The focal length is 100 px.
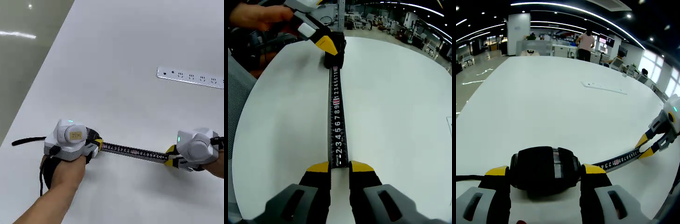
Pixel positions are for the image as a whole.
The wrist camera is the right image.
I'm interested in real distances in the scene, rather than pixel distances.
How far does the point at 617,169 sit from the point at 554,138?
15.9 cm

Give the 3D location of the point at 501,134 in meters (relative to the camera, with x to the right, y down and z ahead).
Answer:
(-0.136, 0.046, 0.168)

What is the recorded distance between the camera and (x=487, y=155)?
0.125m

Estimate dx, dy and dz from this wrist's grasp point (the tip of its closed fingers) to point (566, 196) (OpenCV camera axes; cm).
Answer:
(2.3, 6.8, 0.7)

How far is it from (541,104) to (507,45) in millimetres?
5470

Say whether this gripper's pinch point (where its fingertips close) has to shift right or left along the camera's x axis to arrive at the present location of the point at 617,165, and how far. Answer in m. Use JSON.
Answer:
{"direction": "right", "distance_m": 0.128}

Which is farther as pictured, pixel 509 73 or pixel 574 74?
pixel 574 74

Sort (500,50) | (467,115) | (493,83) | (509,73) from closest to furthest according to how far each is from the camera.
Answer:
(467,115) < (493,83) < (509,73) < (500,50)

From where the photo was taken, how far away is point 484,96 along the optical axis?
239 millimetres

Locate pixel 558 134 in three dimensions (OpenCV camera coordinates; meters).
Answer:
(-0.020, 0.047, 0.206)

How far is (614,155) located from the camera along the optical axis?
19.6 cm

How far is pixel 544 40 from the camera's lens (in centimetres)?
123.5

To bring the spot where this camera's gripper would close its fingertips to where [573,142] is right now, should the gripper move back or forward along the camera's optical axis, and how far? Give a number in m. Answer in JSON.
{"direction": "forward", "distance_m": 0.088}

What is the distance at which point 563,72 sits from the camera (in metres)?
0.501

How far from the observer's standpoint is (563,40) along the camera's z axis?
13.612ft

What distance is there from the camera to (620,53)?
248.2cm

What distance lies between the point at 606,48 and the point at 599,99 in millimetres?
4269

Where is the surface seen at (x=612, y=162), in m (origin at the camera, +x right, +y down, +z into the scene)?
(0.097, 0.099, 0.170)

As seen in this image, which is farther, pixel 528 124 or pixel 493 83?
pixel 493 83

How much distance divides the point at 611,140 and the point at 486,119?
12.60 inches

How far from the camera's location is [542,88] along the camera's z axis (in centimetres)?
33.1

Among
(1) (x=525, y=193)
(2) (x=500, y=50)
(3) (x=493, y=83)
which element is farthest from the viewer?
(2) (x=500, y=50)

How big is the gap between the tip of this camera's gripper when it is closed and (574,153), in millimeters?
79

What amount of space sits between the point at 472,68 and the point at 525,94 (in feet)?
15.880

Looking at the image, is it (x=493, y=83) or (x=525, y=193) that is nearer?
(x=525, y=193)

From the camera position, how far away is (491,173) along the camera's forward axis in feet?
0.191

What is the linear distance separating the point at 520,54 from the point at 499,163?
1.564 metres
